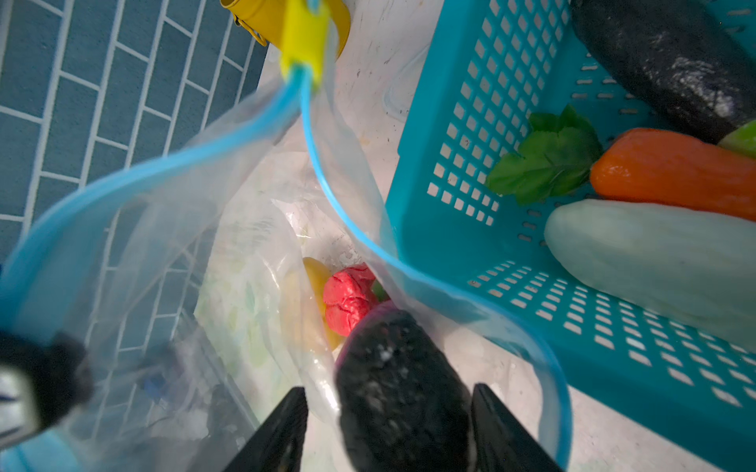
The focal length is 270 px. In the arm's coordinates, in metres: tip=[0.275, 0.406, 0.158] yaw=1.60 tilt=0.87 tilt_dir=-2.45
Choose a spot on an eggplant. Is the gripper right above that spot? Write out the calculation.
Eggplant: at (662, 46)
Going straight down, the gripper lands at: (381, 399)
Gap right in the picture ≈ 0.110 m
Gap up in the picture ≈ 0.155 m
Picture right, in the arm's axes = (cos(yaw), sin(yaw)) = (cos(1.60), sin(1.60)) = (-0.029, 1.000)
Picture up, in the arm's axes = (-sin(yaw), cos(yaw)) = (-1.000, -0.029)
Move = gap right · picture right + gap up · picture up = 0.110 · (-0.029, 1.000) + 0.155 · (-1.000, -0.029) = (-0.158, 0.106) m
Target = tip + move = (0.275, 0.406) + (-0.158, 0.106) = (0.117, 0.512) m
Length of the move = √((-0.158)² + 0.106²) = 0.190 m
Lined up (within 0.02 m)? 0.190 ≥ 0.02, so no
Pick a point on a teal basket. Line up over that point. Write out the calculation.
Teal basket: at (510, 64)
Going straight down, the gripper lands at: (381, 399)
Gap right in the picture ≈ 0.041 m
Gap up in the picture ≈ 0.165 m
Picture right, in the arm's axes = (cos(yaw), sin(yaw)) = (cos(1.60), sin(1.60)) = (-0.029, 1.000)
Picture up, in the arm's axes = (-sin(yaw), cos(yaw)) = (-1.000, -0.029)
Move = gap right · picture right + gap up · picture up = 0.041 · (-0.029, 1.000) + 0.165 · (-1.000, -0.029) = (-0.166, 0.036) m
Target = tip + move = (0.275, 0.406) + (-0.166, 0.036) = (0.109, 0.442) m
Length of the move = √((-0.166)² + 0.036²) = 0.170 m
Lined up before moving (within 0.02 m)? 0.170 ≥ 0.02, so no
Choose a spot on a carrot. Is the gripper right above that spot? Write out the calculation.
Carrot: at (657, 166)
Going straight down, the gripper lands at: (381, 399)
Gap right in the picture ≈ 0.100 m
Gap up in the picture ≈ 0.095 m
Picture right, in the arm's axes = (cos(yaw), sin(yaw)) = (cos(1.60), sin(1.60)) = (-0.029, 1.000)
Picture up, in the arm's axes = (-sin(yaw), cos(yaw)) = (-1.000, -0.029)
Move = gap right · picture right + gap up · picture up = 0.100 · (-0.029, 1.000) + 0.095 · (-1.000, -0.029) = (-0.098, 0.097) m
Target = tip + move = (0.275, 0.406) + (-0.098, 0.097) = (0.177, 0.503) m
Length of the move = √((-0.098)² + 0.097²) = 0.138 m
Lined up (within 0.02 m)? 0.138 ≥ 0.02, so no
